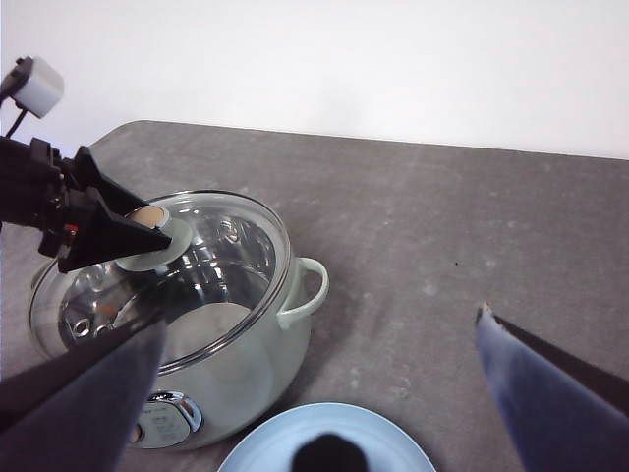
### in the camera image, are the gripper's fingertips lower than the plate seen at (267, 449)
no

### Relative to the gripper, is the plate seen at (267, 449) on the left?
yes

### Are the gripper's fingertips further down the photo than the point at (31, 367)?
no

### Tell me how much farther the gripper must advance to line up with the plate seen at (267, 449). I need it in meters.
0.190 meters

